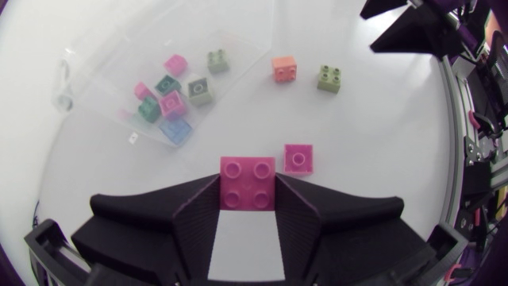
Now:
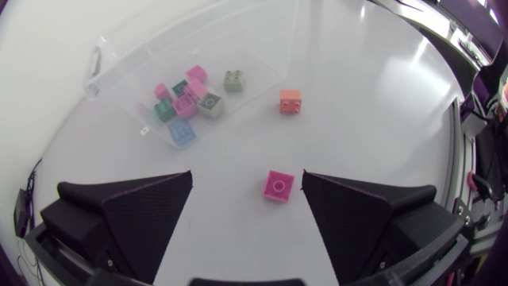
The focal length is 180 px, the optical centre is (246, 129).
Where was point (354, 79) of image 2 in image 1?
[339, 35]
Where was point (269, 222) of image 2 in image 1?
hidden
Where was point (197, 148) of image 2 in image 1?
[196, 141]
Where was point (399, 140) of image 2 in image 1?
[398, 88]
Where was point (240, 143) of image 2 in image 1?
[241, 123]
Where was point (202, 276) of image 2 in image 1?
[242, 276]
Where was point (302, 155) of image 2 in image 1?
[310, 121]
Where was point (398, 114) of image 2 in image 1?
[390, 63]
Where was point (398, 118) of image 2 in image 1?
[391, 68]
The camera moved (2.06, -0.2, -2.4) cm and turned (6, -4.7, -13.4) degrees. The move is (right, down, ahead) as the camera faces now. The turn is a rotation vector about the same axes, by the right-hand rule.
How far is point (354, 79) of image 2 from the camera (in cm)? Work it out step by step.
In image 1: (339, 35)
Lens distortion: too large to triangulate
Depth ≈ 29.2 cm
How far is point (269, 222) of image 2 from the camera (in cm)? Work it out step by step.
In image 1: hidden, so can't triangulate
Depth ≈ 19.6 cm
